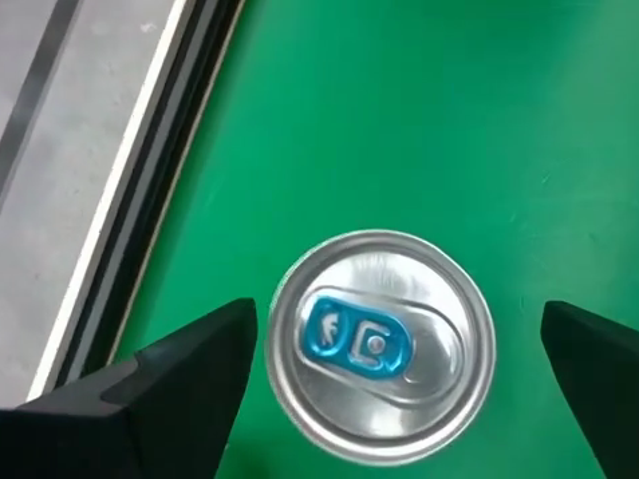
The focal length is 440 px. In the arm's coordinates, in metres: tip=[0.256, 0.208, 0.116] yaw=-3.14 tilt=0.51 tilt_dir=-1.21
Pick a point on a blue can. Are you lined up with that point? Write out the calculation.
Blue can: at (382, 352)
Where the gripper would land: (401, 317)
Gap right in the image ~ -0.002 m
Gap up in the image ~ -0.006 m
Image right, in the arm's axes = (cos(yaw), sin(yaw)) = (cos(-3.14), sin(-3.14)) = (-1.000, -0.002)
Image up, in the arm's axes = (-sin(yaw), cos(yaw)) = (0.002, -1.000)
Move = gap right * image right + gap up * image up = -0.002 * (-1.000, -0.002) + (-0.006) * (0.002, -1.000) = (0.002, 0.006) m
New position = tip + move = (0.256, 0.208) + (0.002, 0.006) = (0.258, 0.214) m
Distance to move = sqrt(0.002**2 + 0.006**2) = 0.006 m
Lined up (within 0.02 m)? 0.006 < 0.02, so yes
